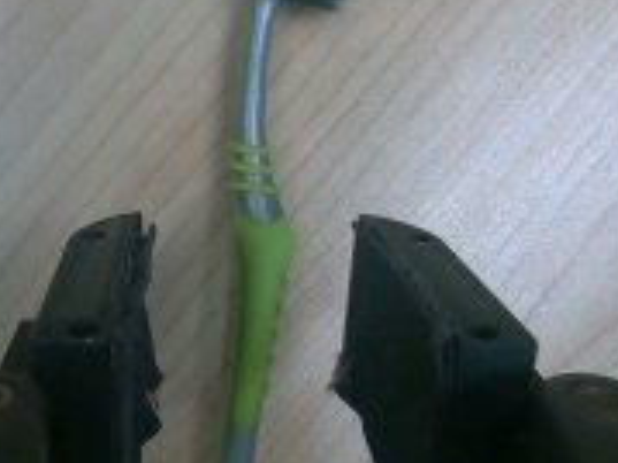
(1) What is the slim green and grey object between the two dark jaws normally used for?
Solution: Cleaning teeth
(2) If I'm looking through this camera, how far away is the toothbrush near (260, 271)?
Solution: That's 13.8 cm.
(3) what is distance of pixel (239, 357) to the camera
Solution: That's 13.9 cm.
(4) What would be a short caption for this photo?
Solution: Toothbrush between gripper jaws
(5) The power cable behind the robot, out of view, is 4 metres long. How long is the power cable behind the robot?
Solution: The power cable is 4 metres long.
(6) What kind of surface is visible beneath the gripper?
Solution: It is a light surface with a wood-grain look.
